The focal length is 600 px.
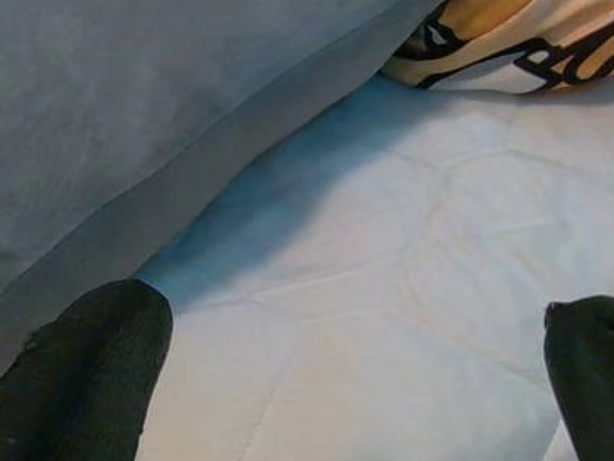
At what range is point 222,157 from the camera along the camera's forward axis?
0.257 metres

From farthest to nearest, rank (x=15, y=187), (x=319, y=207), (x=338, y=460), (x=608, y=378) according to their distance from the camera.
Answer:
1. (x=319, y=207)
2. (x=338, y=460)
3. (x=15, y=187)
4. (x=608, y=378)

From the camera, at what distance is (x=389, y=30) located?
0.275 m

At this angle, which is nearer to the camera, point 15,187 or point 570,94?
point 15,187

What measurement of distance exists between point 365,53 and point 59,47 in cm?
12.9

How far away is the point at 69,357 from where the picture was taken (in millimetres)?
73

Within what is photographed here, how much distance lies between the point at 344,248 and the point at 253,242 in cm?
4.7

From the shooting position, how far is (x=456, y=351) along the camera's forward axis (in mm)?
272

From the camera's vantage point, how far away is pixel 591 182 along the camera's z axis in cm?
29.9

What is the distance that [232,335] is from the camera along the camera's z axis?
28.7cm

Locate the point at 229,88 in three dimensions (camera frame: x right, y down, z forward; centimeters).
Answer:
(-2.9, -5.3, 23.1)

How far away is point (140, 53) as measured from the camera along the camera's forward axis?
0.710 feet

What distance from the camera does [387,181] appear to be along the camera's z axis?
319mm

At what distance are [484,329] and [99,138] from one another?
0.597ft

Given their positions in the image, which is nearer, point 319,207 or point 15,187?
point 15,187

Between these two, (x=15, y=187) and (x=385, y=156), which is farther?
(x=385, y=156)

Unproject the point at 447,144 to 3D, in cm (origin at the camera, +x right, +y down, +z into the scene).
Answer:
(7.3, -4.5, 32.4)

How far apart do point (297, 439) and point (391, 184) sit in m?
0.137

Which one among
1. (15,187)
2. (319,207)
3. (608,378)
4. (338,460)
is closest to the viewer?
(608,378)

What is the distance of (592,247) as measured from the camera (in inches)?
11.23

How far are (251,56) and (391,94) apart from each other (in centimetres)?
13.7

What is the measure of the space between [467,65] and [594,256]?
116 millimetres

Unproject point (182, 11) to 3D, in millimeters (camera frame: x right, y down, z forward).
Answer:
(-44, -78, 220)
